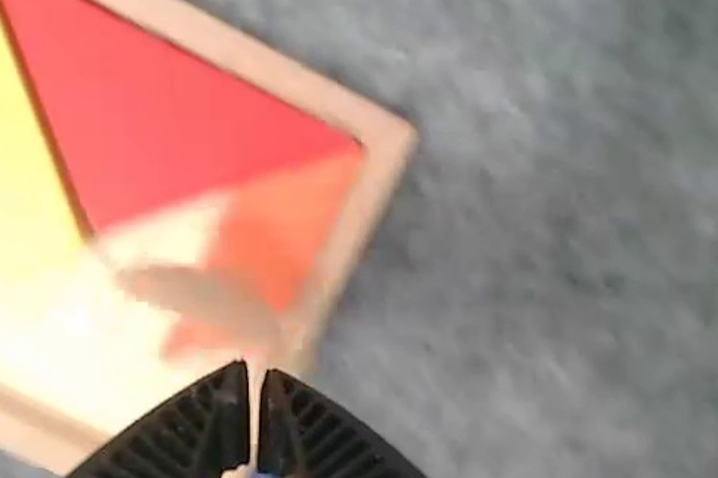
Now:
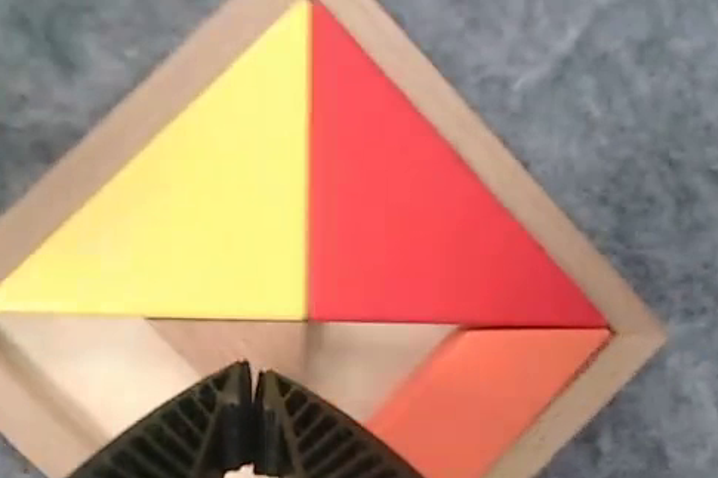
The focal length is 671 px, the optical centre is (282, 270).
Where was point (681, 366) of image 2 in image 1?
[470, 72]
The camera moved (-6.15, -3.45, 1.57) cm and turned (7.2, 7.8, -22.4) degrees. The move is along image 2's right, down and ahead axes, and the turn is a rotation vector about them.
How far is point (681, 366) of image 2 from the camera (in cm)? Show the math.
Match in image 1: (470, 72)
Lens distortion: small
With the camera's turn undone = (470, 72) rotated by (-7.2, -7.8, 22.4) degrees = (415, 228)
Shift in x = 415 - 681 = -266 px
Pixels from centre = 415 - 282 = 133 px
Depth = (focal length · move right - pixels from centre · move ahead) / shift = (671 · (-6.15) - 133 · 1.57) / (-266) = (-4126.65 - 208.81) / (-266) = -4335.46 / (-266) = 16.3 cm
